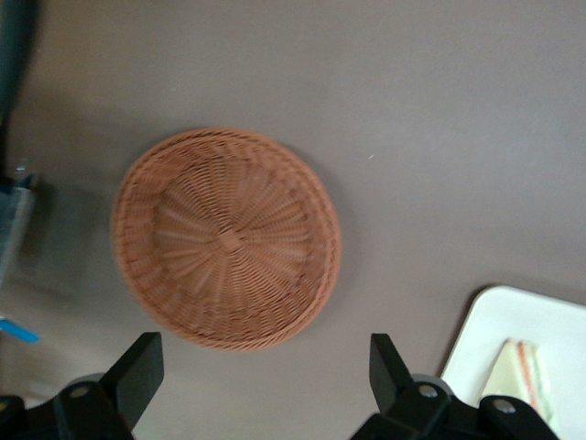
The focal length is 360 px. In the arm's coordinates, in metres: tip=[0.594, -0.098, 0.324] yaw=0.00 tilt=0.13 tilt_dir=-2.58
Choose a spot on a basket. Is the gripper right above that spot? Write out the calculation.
Basket: at (226, 238)
Where the gripper would land: (309, 212)
Error right in the image ≈ -0.112 m
Error up in the image ≈ -0.040 m
Image right, in the arm's axes = (cos(yaw), sin(yaw)) = (cos(0.00), sin(0.00)) = (1.000, 0.000)
Image up, in the arm's axes = (-sin(yaw), cos(yaw)) = (0.000, 1.000)
Move = error right × image right + error up × image up = -0.112 × (1.000, 0.000) + (-0.040) × (0.000, 1.000) = (-0.112, -0.040) m
New position = tip + move = (0.594, -0.098) + (-0.112, -0.040) = (0.482, -0.138) m
Length of the move = √((-0.112)² + (-0.040)²) = 0.119 m
Lined up (within 0.02 m)? 0.119 ≥ 0.02, so no
